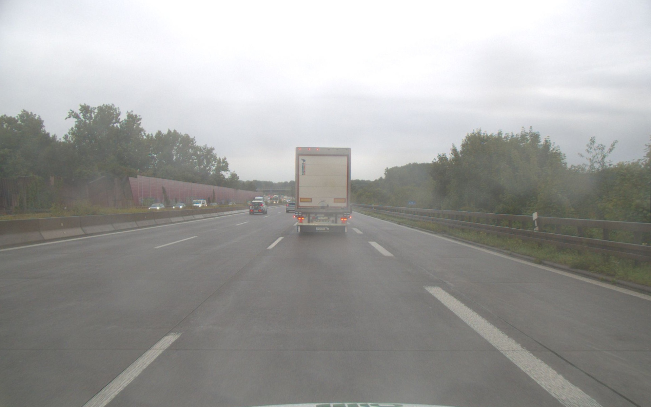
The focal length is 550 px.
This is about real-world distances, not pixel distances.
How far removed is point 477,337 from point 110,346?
161 inches

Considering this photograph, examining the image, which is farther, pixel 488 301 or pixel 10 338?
pixel 488 301

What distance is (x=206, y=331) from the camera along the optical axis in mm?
6481

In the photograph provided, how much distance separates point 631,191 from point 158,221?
85.8 ft

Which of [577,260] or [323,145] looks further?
[323,145]

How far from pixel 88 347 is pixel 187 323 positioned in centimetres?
140

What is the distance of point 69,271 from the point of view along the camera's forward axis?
11600mm

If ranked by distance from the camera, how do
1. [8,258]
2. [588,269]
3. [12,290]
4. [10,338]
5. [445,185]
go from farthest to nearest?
[445,185]
[8,258]
[588,269]
[12,290]
[10,338]

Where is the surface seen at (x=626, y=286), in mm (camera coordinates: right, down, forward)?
(5736, 1585, 10628)

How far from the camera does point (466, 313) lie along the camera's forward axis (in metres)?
7.59

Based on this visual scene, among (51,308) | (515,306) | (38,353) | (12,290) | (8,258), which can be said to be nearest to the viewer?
(38,353)

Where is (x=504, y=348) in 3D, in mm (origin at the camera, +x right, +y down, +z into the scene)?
(1849, 1503, 5830)

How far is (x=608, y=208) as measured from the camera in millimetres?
19931

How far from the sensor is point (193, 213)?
146 ft

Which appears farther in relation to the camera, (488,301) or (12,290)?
(12,290)

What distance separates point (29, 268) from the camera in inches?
474

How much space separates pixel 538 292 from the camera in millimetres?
9536

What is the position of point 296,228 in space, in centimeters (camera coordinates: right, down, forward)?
(-156, 120, 2463)

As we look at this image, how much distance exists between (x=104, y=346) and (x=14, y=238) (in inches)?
592

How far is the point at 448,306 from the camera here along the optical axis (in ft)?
26.9

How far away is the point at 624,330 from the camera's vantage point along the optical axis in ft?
22.1

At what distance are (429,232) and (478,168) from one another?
49.6 ft

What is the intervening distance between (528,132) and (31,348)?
124 ft
